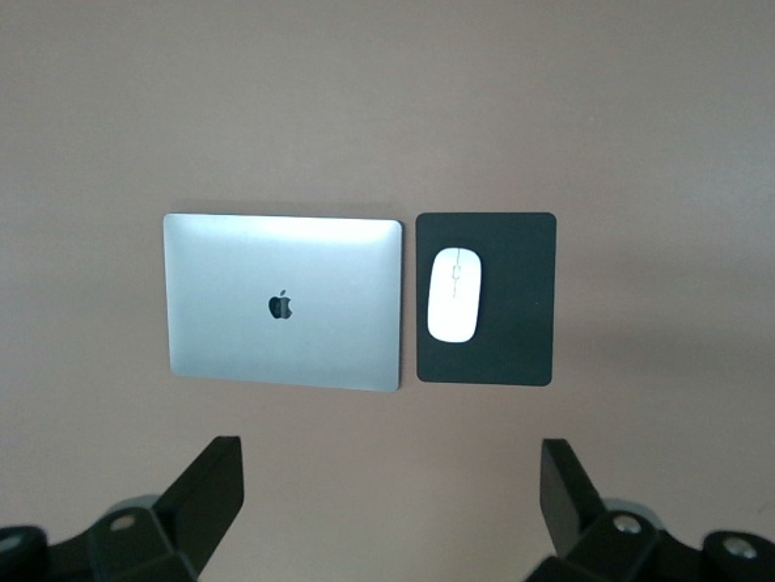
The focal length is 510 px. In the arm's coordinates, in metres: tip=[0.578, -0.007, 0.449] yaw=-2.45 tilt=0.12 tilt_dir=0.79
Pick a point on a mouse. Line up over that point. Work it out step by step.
Mouse: at (453, 295)
Spot straight below the gripper: (458, 288)
Offset right in the image ≈ -0.006 m
Offset up in the image ≈ -0.008 m
Image right, in the arm's axes = (cos(yaw), sin(yaw)) = (cos(-2.45), sin(-2.45)) = (-0.770, -0.638)
Image up, in the arm's axes = (-sin(yaw), cos(yaw)) = (0.638, -0.770)
Move = offset right × image right + offset up × image up = -0.006 × (-0.770, -0.638) + (-0.008) × (0.638, -0.770) = (0.000, 0.010) m
Target = tip + move = (0.578, -0.007) + (0.000, 0.010) = (0.578, 0.003) m
Length of the move = √(0.000² + 0.010²) = 0.010 m
Lined up already (within 0.02 m)? 0.010 < 0.02, so yes
